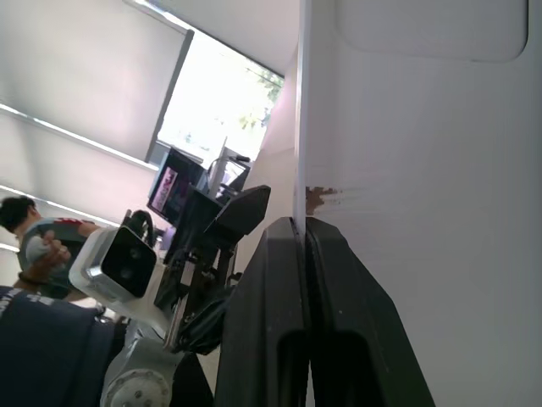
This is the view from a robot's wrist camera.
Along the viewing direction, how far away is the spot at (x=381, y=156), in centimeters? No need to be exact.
About 12 cm.
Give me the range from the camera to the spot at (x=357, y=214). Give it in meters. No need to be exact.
About 0.12 m from the camera.
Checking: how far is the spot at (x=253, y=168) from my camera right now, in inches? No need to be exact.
Close to 31 in.
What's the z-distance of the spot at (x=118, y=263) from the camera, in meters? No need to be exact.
I'd estimate 0.22 m.
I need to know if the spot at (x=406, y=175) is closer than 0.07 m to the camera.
No.
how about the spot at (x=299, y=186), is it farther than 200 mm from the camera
No.
